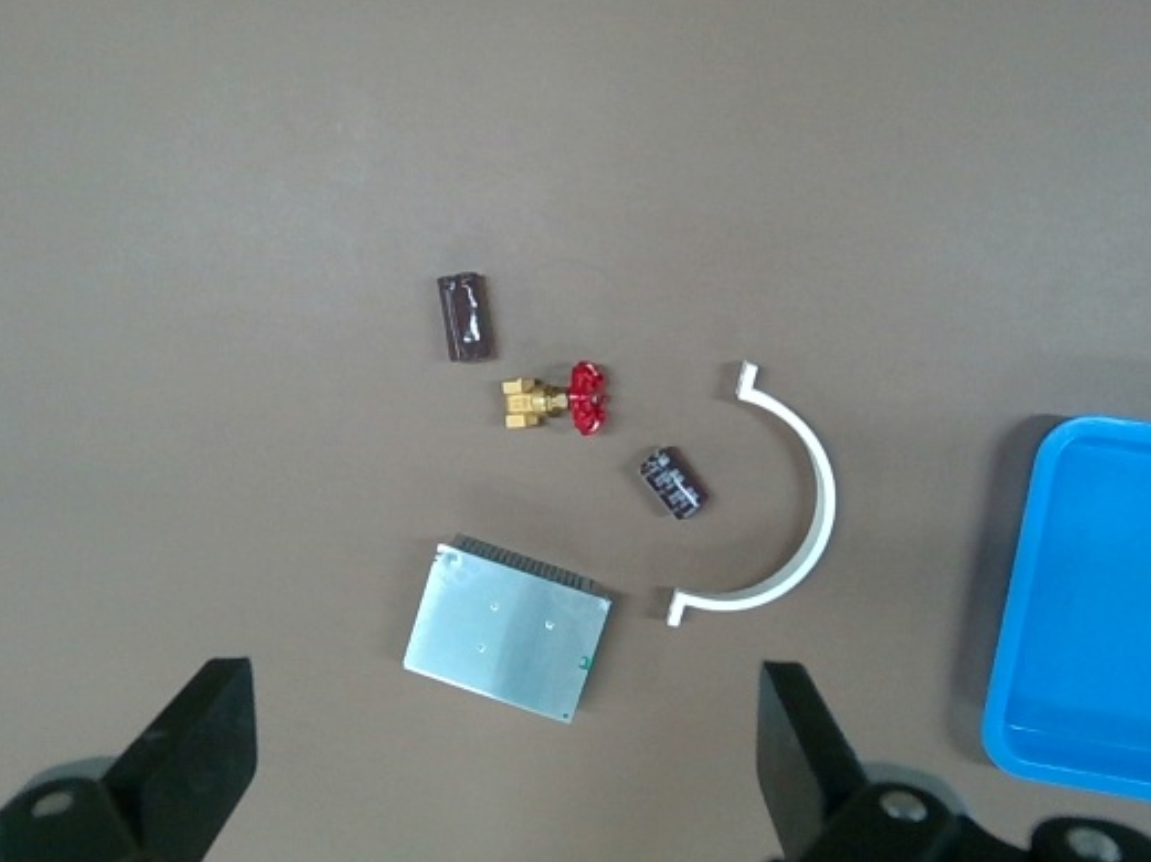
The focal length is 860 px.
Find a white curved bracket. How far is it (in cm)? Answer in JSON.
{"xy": [745, 597], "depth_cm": 61.7}
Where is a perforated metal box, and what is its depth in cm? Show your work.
Location: (511, 624)
Opposite edges: (423, 598), (593, 655)
Apparent size = sqrt((593 - 423)^2 + (655 - 598)^2) = 179 px
Physical size: about 12.8 cm
Depth = focal length * physical size / apparent size = 860 * 12.8 / 179 = 61.5 cm
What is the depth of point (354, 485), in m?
0.65
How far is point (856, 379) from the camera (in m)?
0.62
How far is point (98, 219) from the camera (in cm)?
65.1
